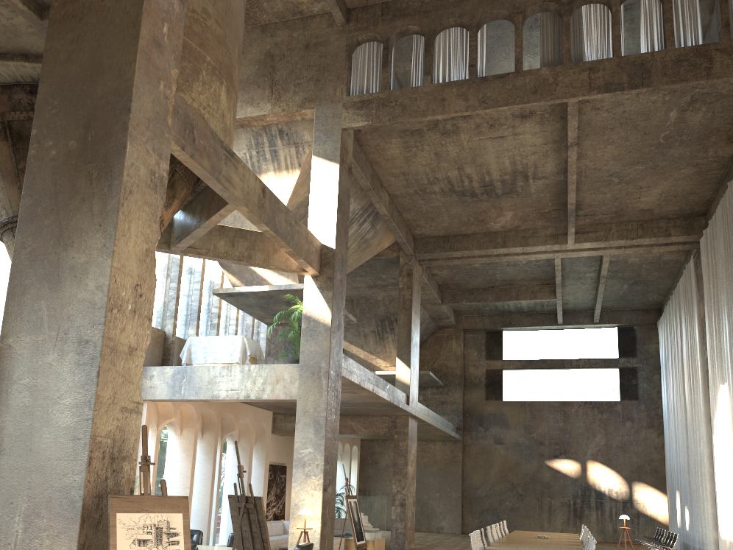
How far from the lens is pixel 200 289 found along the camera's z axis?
1632cm

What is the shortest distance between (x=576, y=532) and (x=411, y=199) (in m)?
15.7

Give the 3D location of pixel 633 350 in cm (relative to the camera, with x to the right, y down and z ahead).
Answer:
(1093, 307, 2638)

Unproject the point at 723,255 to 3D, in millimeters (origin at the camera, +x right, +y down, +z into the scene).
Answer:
(8242, -441, 15147)

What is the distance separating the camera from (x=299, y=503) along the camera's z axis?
1131 cm

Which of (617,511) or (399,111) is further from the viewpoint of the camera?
(617,511)

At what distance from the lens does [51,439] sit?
5.13 metres

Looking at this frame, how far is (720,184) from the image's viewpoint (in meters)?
16.4

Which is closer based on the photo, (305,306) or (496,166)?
(305,306)

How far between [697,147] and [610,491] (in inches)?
603

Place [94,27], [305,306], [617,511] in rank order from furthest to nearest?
[617,511], [305,306], [94,27]

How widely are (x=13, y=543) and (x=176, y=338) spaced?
421 inches

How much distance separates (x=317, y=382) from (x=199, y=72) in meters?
5.65

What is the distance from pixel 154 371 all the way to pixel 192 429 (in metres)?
2.33

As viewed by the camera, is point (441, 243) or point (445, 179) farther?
point (441, 243)

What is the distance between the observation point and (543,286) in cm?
2420

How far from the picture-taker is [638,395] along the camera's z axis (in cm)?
2573

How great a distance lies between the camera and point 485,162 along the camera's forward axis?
1580cm

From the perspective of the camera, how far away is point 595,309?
25567 mm

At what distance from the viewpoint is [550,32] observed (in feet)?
43.5

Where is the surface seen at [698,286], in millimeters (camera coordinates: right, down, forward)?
(9644, 356, 18932)

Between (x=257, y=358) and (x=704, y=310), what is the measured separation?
1249cm

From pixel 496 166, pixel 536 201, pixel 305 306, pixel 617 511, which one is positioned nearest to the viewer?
pixel 305 306
